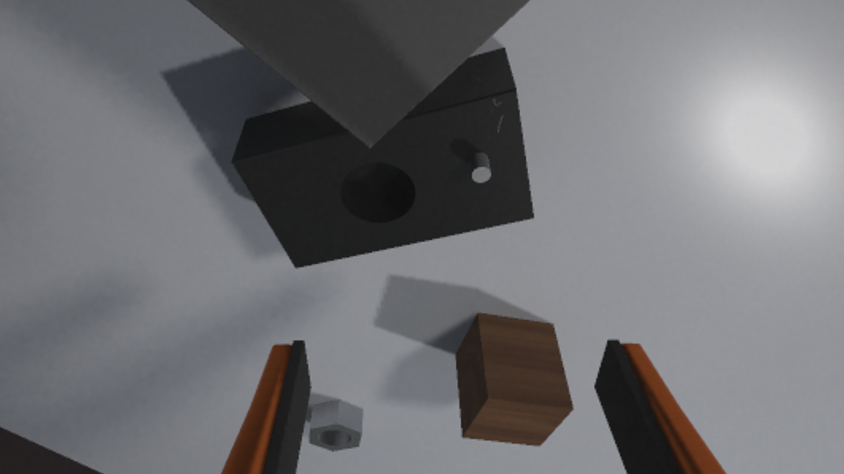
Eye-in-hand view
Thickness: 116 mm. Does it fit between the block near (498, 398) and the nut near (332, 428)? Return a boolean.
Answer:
False
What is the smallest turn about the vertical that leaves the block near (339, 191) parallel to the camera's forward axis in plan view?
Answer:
78 deg.
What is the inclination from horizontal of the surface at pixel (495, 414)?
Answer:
0 deg.
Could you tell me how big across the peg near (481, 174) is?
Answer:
5 mm.
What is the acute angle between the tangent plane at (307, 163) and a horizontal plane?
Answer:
0 deg.
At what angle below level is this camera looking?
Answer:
48 deg.
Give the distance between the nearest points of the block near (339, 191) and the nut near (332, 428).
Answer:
114 mm.
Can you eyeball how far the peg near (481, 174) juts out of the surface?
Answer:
6 mm.
